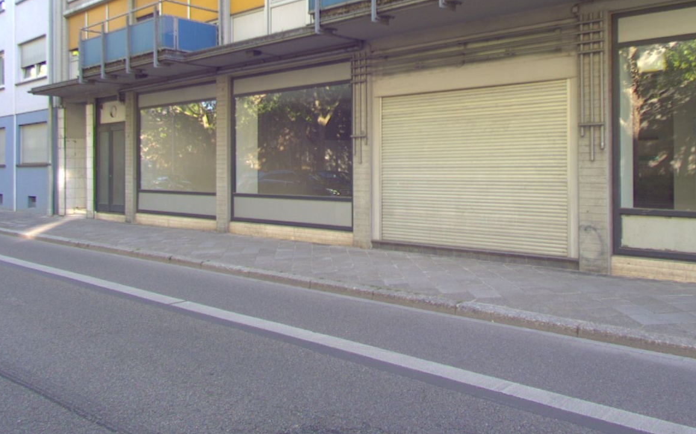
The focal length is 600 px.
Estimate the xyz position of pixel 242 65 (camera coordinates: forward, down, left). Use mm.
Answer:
(12440, -3112, 2225)

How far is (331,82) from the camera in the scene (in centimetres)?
1099

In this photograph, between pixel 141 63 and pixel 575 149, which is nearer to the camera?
pixel 575 149

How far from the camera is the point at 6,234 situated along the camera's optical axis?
15504 mm

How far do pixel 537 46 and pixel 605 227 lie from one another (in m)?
2.56

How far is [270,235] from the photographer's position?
12292mm

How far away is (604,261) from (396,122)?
394 cm

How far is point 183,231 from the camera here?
1414cm

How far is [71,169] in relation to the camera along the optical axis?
18.4 m

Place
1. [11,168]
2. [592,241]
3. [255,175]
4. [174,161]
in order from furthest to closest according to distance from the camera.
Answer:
[11,168] → [174,161] → [255,175] → [592,241]

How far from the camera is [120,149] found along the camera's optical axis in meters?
16.2

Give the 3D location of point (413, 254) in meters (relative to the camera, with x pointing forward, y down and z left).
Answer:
(9.88, 0.58, -1.07)

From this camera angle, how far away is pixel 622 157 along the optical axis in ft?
25.3

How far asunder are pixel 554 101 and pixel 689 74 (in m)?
5.17

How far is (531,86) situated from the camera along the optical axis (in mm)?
8510

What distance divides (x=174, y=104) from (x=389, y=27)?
710cm

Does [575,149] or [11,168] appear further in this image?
[11,168]

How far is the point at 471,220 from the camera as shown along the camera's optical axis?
30.5 feet

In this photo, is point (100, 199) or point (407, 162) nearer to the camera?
point (407, 162)

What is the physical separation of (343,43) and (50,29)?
39.8 ft

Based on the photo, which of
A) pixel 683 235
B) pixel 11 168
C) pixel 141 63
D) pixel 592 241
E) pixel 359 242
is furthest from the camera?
pixel 11 168

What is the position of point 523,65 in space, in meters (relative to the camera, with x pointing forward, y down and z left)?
(8.53, -2.13, -2.53)

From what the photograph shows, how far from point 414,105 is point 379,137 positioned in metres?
0.90
